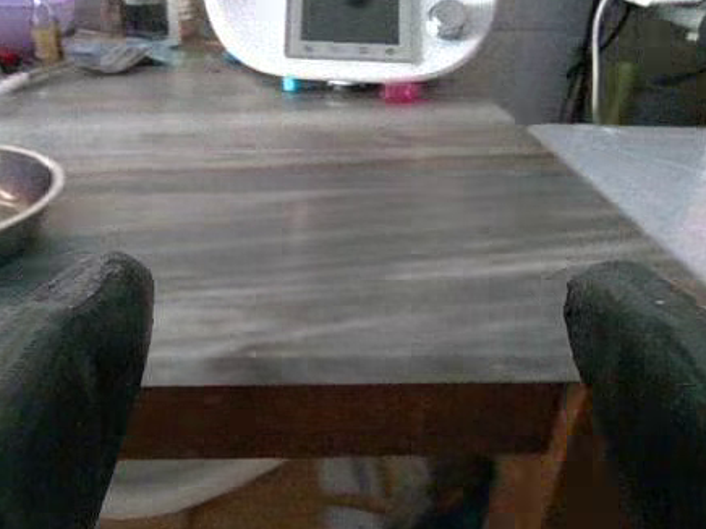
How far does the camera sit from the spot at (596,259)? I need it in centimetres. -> 35.7
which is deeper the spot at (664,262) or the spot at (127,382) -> spot at (664,262)
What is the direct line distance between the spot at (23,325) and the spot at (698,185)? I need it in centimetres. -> 50.5
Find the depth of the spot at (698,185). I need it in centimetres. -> 48.3
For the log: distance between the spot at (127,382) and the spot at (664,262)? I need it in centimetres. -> 33.8
